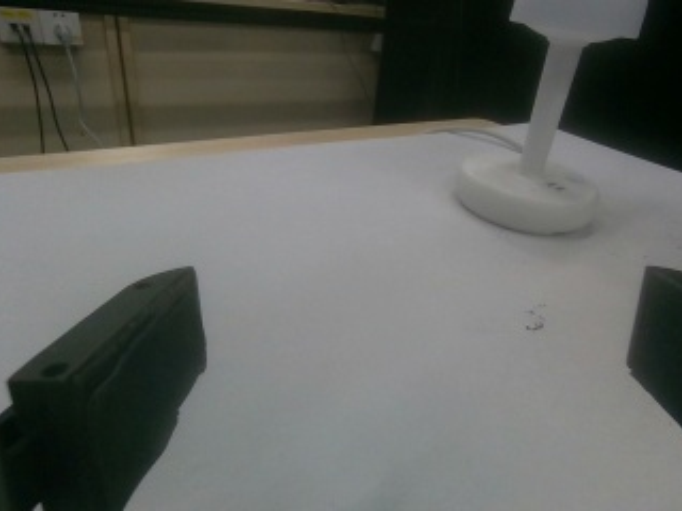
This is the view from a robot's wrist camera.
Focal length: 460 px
Q: Which lies at the greater depth: the surface at (510, 279) or the surface at (86, 122)?
A: The surface at (86, 122).
Q: What distance is the surface at (165, 58) from the camera at in cm?
A: 136.4 centimetres.
Q: Estimate the camera's range to the surface at (137, 469). (in cm)
A: 7.1 centimetres.
Q: Camera distance of the surface at (521, 60) in cm?
A: 110.2 centimetres.
Q: I wonder if the surface at (73, 20) is further away from the camera than the surface at (67, 477).
A: Yes.
Q: How long would a straight line from the surface at (73, 20) to the surface at (521, 60) be in cm?
A: 111.1 centimetres.
Q: Checking: how far is the surface at (86, 122) from the surface at (510, 279) in cm?
A: 137.2 centimetres.
